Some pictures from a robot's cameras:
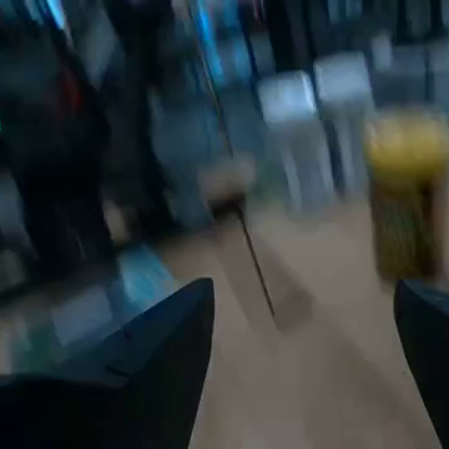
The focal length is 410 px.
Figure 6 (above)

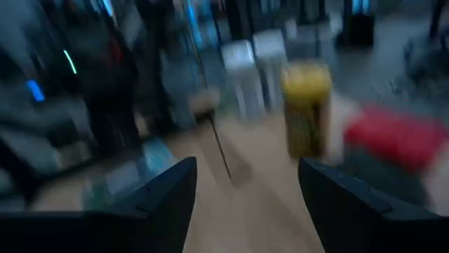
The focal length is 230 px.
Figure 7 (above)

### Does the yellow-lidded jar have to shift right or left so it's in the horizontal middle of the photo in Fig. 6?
left

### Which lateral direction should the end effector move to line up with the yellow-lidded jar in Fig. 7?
right

